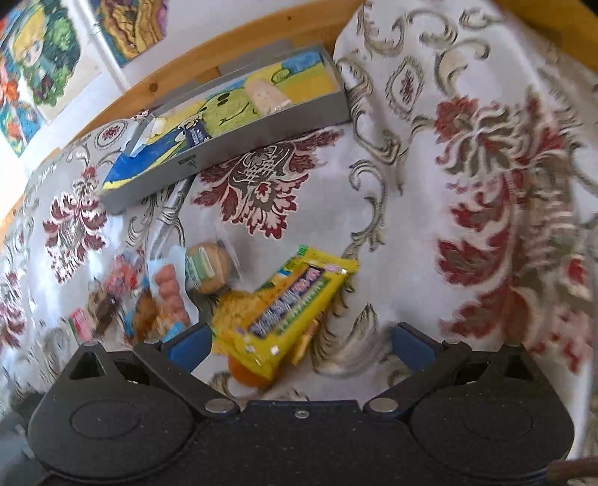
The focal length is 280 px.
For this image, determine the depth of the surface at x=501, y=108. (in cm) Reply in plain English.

The depth is 13.1 cm.

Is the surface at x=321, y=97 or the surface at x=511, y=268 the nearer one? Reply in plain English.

The surface at x=511, y=268 sits closer.

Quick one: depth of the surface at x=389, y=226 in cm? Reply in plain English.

It's 21.1 cm away.

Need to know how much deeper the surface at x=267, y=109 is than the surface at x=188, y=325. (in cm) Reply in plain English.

4.0 cm behind.

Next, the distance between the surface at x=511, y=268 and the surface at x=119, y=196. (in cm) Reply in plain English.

Roughly 41.8 cm.

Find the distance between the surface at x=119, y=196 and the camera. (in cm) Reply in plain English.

31.3 cm, roughly.

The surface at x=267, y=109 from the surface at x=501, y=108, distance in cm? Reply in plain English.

Looks like 23.1 cm.

